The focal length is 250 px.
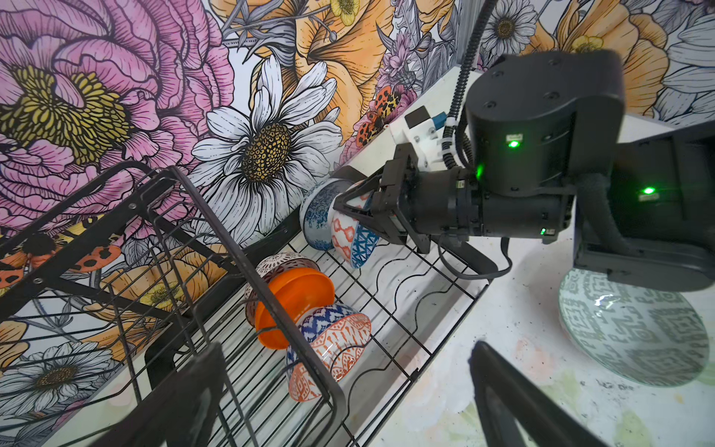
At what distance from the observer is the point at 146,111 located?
11.61 inches

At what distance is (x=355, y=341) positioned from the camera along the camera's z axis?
11.92 inches

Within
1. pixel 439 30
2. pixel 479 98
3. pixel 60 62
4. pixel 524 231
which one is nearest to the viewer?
pixel 479 98

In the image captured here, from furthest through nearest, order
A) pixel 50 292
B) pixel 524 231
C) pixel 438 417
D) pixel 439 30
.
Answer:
pixel 439 30 → pixel 50 292 → pixel 438 417 → pixel 524 231

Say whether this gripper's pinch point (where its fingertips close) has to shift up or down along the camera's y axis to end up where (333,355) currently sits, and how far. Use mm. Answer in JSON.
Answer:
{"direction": "down", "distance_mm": 97}

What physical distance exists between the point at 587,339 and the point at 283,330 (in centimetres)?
36.0

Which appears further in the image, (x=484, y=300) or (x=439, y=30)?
(x=439, y=30)

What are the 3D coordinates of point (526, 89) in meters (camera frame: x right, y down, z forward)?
(0.094, -0.062, 0.132)

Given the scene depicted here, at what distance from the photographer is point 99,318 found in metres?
0.38

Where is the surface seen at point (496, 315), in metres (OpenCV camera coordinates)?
(0.201, 0.127, 0.339)

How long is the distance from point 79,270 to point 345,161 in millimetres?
463

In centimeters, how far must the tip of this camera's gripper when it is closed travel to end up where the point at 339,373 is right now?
24.8

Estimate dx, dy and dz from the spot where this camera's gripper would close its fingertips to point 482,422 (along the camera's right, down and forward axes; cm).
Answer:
(4.9, 1.9, -0.3)

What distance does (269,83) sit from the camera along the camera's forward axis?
0.37 metres

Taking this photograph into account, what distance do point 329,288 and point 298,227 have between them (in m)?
0.13

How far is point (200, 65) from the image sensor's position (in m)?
0.31

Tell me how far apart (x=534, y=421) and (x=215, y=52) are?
40.3 centimetres

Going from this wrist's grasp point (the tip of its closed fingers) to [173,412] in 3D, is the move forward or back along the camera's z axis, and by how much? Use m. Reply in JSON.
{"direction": "back", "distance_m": 0.027}

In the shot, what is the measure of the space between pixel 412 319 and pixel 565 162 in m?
0.26

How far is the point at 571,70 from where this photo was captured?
0.12 meters

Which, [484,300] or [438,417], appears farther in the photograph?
[484,300]

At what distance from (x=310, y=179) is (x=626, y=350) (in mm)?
510

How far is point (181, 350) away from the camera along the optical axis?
15.82 inches

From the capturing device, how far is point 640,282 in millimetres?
146

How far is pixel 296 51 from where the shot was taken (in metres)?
0.38

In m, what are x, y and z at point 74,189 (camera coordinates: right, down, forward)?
(-0.313, -0.028, 0.286)

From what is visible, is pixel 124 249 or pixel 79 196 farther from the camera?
pixel 124 249
